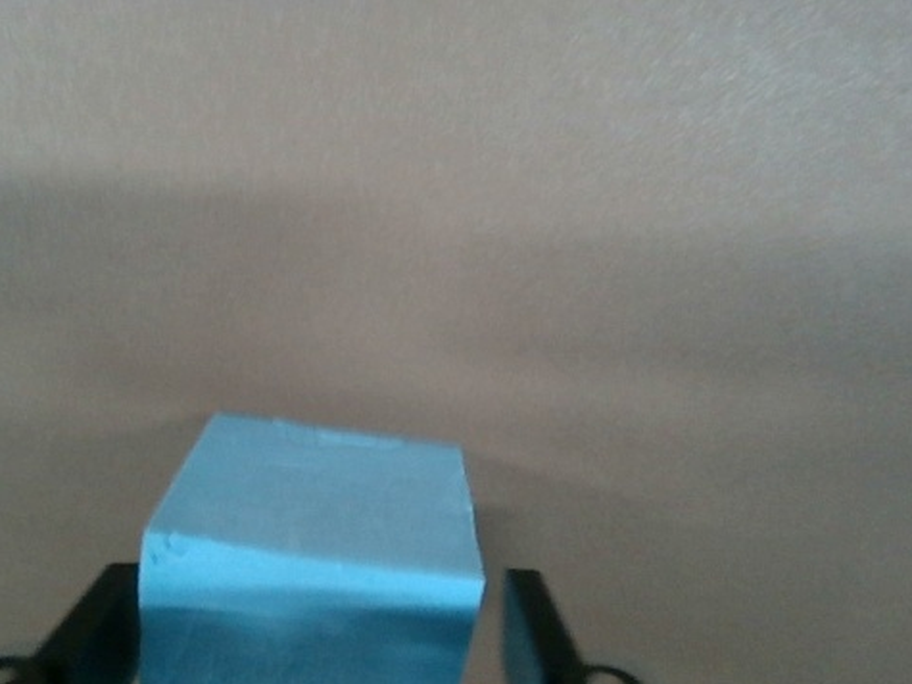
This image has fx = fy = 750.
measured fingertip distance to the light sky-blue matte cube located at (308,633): 3.9 centimetres.
